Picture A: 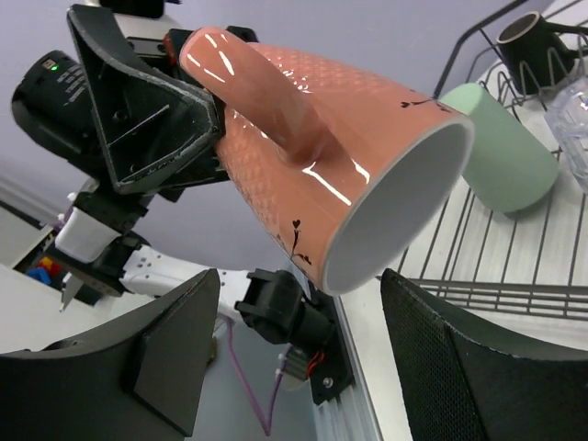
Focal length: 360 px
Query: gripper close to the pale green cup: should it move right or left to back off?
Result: left
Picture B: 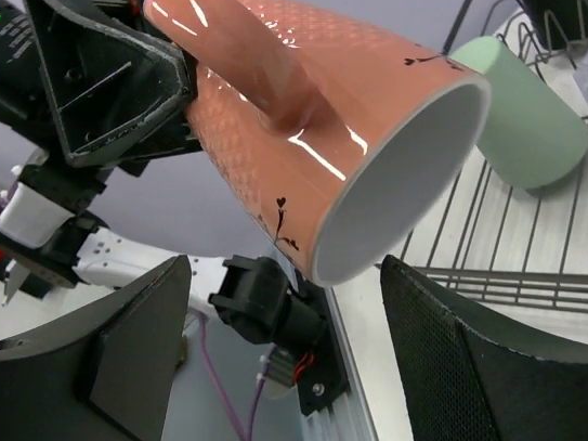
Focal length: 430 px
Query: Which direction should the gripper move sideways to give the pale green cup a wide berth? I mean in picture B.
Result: left
